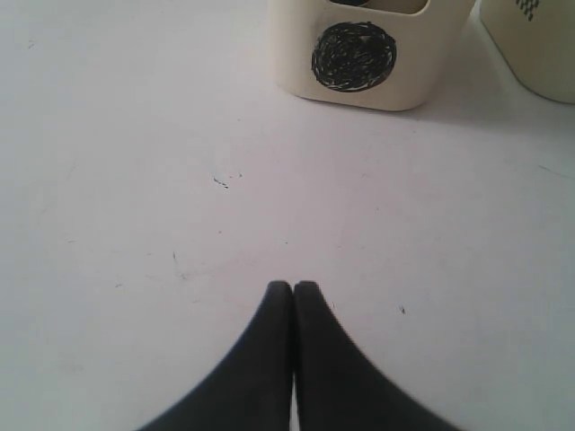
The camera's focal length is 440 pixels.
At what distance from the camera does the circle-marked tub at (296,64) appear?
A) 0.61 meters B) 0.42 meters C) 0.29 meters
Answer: C
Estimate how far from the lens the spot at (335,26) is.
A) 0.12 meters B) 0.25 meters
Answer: B
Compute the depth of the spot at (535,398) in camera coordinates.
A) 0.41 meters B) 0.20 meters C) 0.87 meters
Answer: B
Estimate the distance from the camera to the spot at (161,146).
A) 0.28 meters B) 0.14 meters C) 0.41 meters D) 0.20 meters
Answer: A
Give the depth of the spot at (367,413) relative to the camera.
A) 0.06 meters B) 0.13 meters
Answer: A
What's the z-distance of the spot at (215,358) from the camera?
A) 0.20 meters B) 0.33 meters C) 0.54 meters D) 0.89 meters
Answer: A
